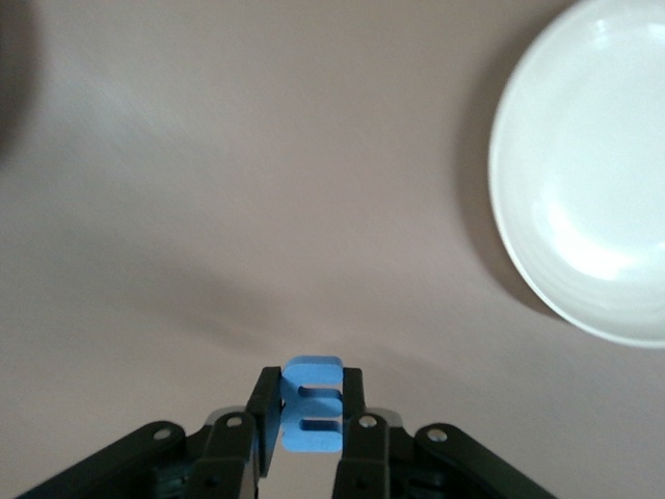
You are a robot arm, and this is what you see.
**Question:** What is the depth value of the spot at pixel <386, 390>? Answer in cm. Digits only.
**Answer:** 24.6

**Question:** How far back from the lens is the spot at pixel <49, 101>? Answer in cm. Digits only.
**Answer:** 22.5

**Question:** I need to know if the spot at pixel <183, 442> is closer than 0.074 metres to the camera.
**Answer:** no

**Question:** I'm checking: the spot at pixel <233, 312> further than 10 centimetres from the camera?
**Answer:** yes

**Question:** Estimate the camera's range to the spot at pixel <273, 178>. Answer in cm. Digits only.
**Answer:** 23.3

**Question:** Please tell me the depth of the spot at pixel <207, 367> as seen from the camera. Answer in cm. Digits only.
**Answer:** 24.1

